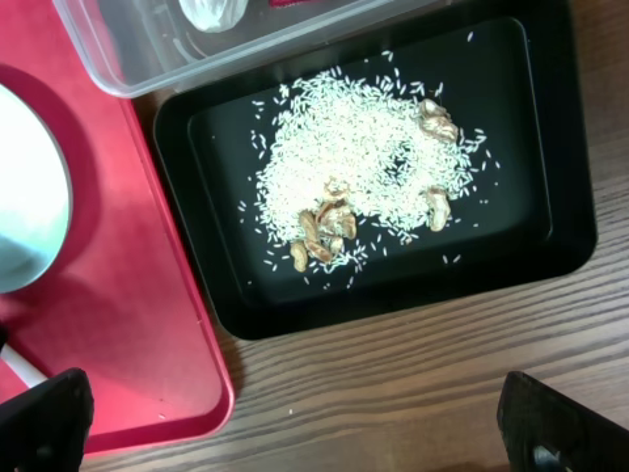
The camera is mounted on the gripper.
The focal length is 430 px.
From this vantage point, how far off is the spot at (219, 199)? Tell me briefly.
Close to 33.3 cm.

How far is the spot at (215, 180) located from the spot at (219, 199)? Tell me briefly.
1.6 cm

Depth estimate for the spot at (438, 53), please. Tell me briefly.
29.5 cm from the camera.

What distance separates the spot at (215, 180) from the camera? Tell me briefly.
32.9 cm or so.

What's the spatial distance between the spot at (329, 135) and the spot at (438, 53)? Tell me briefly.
About 9.3 cm, straight-line.

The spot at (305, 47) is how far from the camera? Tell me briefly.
Roughly 29.2 cm.

